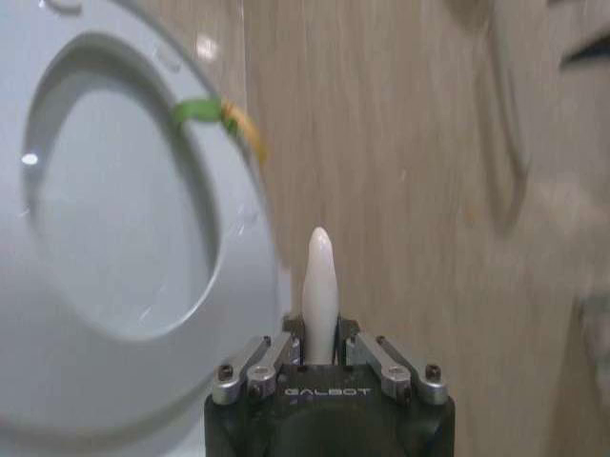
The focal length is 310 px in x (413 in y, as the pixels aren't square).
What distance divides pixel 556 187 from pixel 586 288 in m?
0.12

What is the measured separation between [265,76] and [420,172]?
560 millimetres

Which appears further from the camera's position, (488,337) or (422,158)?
(422,158)

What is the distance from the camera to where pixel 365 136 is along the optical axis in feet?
2.38

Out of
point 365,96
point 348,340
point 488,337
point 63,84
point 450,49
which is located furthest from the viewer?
point 365,96

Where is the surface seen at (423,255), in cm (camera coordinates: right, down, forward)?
(23.7, 3.8, 62.3)

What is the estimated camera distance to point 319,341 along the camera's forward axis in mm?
184

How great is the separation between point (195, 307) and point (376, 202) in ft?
1.49

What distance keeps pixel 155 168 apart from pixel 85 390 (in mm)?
237

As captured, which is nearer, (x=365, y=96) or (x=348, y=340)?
(x=348, y=340)

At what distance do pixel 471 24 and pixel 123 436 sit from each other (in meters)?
0.73

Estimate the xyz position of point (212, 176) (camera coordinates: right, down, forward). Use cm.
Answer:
(-13.4, -5.7, 43.4)

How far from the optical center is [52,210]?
32.1 cm

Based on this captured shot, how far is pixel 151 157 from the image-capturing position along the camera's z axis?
1.423 feet

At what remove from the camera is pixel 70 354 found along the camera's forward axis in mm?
264

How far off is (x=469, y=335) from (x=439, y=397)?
511 millimetres

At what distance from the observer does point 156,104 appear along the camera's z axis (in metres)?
0.46

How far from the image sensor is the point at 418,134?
2.119 ft

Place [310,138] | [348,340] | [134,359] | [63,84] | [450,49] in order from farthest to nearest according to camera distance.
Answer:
[310,138] > [450,49] > [63,84] > [134,359] > [348,340]

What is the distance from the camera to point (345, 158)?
0.76 meters

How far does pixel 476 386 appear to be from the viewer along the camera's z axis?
21.65 inches

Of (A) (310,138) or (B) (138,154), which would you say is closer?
(B) (138,154)

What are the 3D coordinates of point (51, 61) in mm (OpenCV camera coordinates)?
(-281, -140, 338)
